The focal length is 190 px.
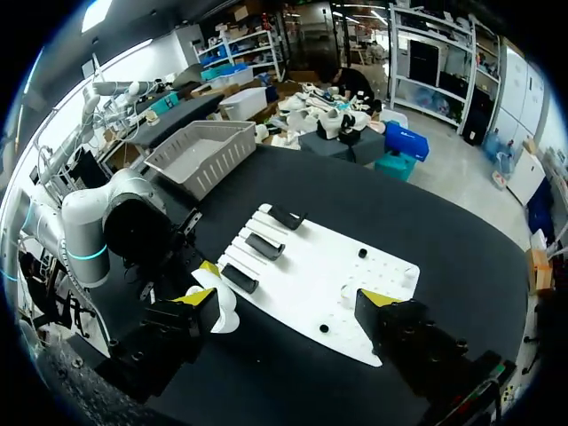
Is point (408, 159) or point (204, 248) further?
point (408, 159)

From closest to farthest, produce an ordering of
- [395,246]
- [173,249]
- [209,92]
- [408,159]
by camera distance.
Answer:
[173,249] < [395,246] < [408,159] < [209,92]

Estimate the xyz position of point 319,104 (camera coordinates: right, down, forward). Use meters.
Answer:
(0.186, -0.691, 0.922)

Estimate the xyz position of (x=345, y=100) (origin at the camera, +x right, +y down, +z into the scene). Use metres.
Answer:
(0.395, -0.836, 1.038)

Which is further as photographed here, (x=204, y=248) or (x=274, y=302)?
(x=204, y=248)

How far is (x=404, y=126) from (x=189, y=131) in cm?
144.6

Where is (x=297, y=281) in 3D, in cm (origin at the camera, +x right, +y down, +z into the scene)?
(1.4, 8.4, 25.7)

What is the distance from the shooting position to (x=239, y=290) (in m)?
0.264

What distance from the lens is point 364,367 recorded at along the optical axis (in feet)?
0.579

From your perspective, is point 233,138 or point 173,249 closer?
point 173,249

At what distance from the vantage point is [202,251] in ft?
1.055

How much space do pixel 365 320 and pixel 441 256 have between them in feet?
0.871

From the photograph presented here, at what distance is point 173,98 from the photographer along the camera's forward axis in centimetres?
137.2

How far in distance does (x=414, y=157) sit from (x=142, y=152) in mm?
2716

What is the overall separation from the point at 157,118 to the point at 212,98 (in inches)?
21.79

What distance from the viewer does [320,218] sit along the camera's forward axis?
321 millimetres

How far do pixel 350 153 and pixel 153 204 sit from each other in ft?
2.118

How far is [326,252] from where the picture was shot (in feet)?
0.898

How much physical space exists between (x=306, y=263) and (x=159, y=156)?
0.613m

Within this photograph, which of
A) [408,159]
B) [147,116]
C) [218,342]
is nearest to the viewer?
[218,342]

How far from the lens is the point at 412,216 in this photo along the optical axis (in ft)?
0.945

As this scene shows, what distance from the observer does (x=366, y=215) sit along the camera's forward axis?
1.012 feet

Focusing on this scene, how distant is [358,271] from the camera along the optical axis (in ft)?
0.815
